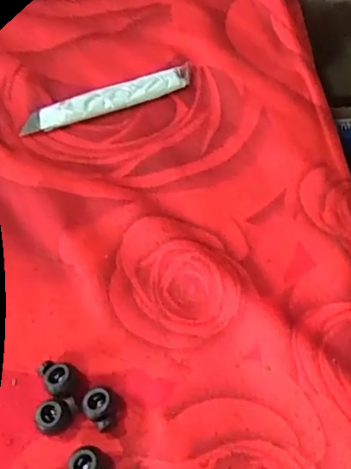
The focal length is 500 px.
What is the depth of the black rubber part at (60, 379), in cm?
23.2
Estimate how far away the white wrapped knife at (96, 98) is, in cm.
32.2
